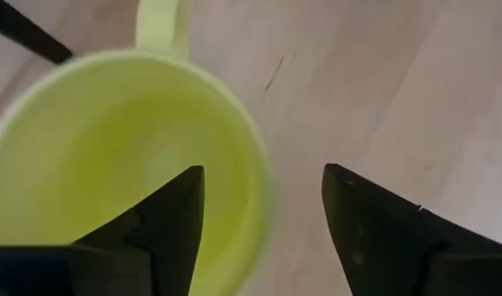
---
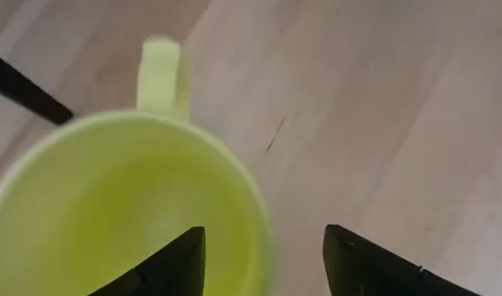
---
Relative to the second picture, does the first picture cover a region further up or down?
Down.
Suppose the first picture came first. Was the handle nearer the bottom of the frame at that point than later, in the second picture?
No.
